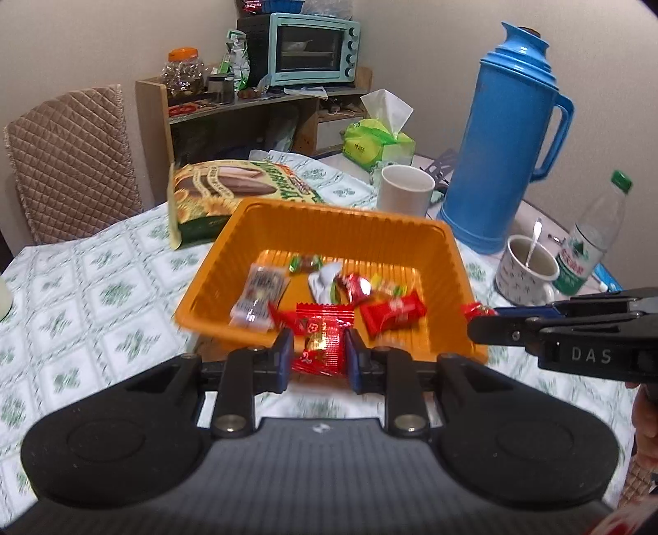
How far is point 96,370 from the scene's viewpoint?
24.4cm

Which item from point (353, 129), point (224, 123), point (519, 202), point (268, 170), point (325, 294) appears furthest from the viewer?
point (224, 123)

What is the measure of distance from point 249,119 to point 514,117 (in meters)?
1.233

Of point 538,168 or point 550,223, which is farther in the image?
point 550,223

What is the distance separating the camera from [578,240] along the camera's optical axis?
0.297 meters

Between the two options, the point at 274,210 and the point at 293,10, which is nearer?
the point at 274,210

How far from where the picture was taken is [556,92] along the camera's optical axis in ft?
0.904

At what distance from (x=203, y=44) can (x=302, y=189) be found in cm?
97.4

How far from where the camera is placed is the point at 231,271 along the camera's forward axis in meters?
0.326

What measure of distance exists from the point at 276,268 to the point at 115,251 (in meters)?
0.254

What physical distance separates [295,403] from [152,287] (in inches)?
8.86

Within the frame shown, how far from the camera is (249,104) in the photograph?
893 millimetres

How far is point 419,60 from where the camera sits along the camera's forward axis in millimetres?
966

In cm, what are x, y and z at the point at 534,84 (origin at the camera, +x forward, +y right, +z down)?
(27.4, 27.4, -22.6)

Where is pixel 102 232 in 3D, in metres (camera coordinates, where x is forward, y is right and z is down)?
(0.413, -0.360, -0.045)

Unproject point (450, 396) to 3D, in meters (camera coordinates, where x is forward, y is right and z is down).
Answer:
(0.076, 0.037, 0.039)

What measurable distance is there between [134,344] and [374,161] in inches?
21.10

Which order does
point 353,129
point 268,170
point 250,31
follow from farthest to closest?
point 250,31
point 353,129
point 268,170

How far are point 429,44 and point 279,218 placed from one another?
102.0 centimetres

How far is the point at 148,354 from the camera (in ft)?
0.890

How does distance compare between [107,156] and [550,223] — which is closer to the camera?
[550,223]

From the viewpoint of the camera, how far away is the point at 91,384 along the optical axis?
0.755 feet

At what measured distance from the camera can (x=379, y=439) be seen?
0.056 metres
